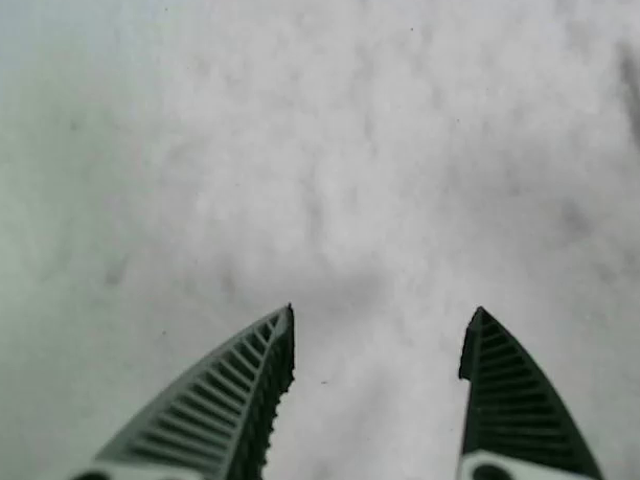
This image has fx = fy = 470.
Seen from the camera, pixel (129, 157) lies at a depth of 184 millimeters.
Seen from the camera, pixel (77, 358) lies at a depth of 179 millimeters.
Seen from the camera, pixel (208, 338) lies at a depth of 172 millimeters.
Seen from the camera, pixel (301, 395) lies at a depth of 165 millimeters.
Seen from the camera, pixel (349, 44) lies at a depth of 175 millimeters.
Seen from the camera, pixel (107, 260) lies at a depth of 181 millimeters.
